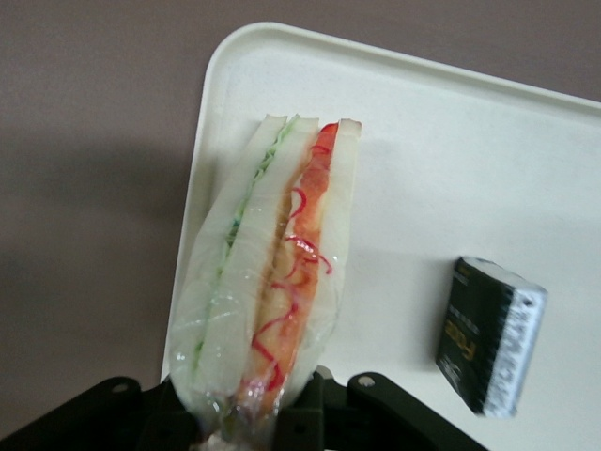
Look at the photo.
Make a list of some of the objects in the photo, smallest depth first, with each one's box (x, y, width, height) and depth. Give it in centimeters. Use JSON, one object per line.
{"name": "small black box", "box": [437, 257, 110, 160], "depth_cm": 18.2}
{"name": "white tray", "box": [174, 23, 427, 428], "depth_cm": 21.6}

